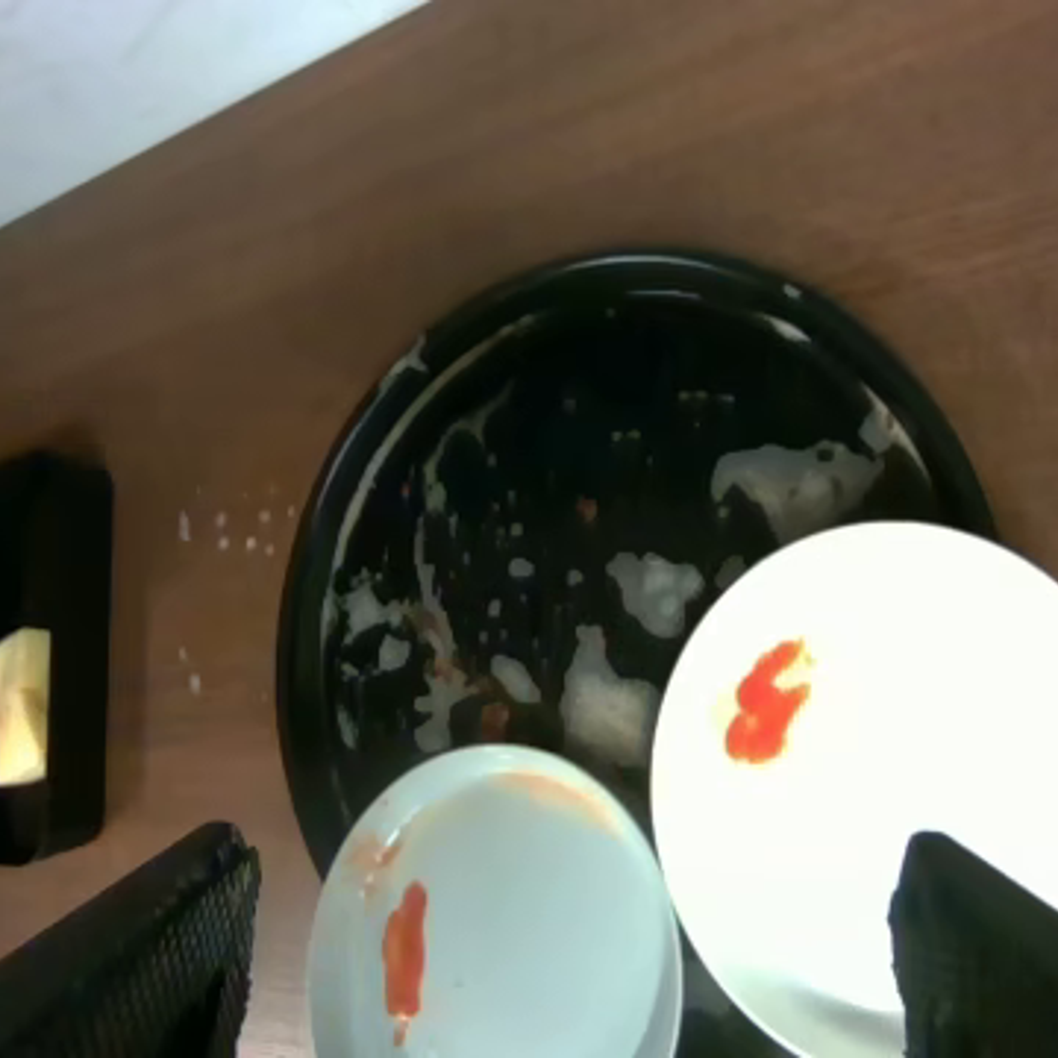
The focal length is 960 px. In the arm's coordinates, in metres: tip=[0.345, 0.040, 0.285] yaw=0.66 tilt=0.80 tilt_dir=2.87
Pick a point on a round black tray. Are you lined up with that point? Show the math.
Round black tray: at (515, 383)
Spot straight below the gripper: (990, 758)
Offset right in the image ~ -0.211 m
Offset up in the image ~ 0.175 m
Image right, in the arm's axes = (cos(yaw), sin(yaw)) = (cos(0.66), sin(0.66)) = (0.790, 0.613)
Image up, in the arm's axes = (-sin(yaw), cos(yaw)) = (-0.613, 0.790)
Move = offset right * image right + offset up * image up = -0.211 * (0.790, 0.613) + 0.175 * (-0.613, 0.790) = (-0.274, 0.009) m
New position = tip + move = (0.345, 0.040) + (-0.274, 0.009) = (0.071, 0.049) m
Length of the move = sqrt((-0.274)**2 + 0.009**2) = 0.274 m
Lined up (within 0.02 m)? 0.274 >= 0.02, so no
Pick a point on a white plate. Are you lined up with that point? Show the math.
White plate: at (912, 768)
Spot straight below the gripper: (990, 758)
Offset right in the image ~ -0.027 m
Offset up in the image ~ -0.004 m
Image right, in the arm's axes = (cos(yaw), sin(yaw)) = (cos(0.66), sin(0.66)) = (0.790, 0.613)
Image up, in the arm's axes = (-sin(yaw), cos(yaw)) = (-0.613, 0.790)
Move = offset right * image right + offset up * image up = -0.027 * (0.790, 0.613) + (-0.004) * (-0.613, 0.790) = (-0.019, -0.020) m
New position = tip + move = (0.345, 0.040) + (-0.019, -0.020) = (0.326, 0.020) m
Length of the move = sqrt((-0.019)**2 + (-0.020)**2) = 0.028 m
Lined up (within 0.02 m)? 0.028 >= 0.02, so no
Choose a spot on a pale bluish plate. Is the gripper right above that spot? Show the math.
Pale bluish plate: at (504, 900)
Spot straight below the gripper: (990, 758)
Offset right in the image ~ -0.209 m
Offset up in the image ~ -0.070 m
Image right, in the arm's axes = (cos(yaw), sin(yaw)) = (cos(0.66), sin(0.66)) = (0.790, 0.613)
Image up, in the arm's axes = (-sin(yaw), cos(yaw)) = (-0.613, 0.790)
Move = offset right * image right + offset up * image up = -0.209 * (0.790, 0.613) + (-0.070) * (-0.613, 0.790) = (-0.122, -0.183) m
New position = tip + move = (0.345, 0.040) + (-0.122, -0.183) = (0.223, -0.143) m
Length of the move = sqrt((-0.122)**2 + (-0.183)**2) = 0.220 m
Lined up (within 0.02 m)? 0.220 >= 0.02, so no
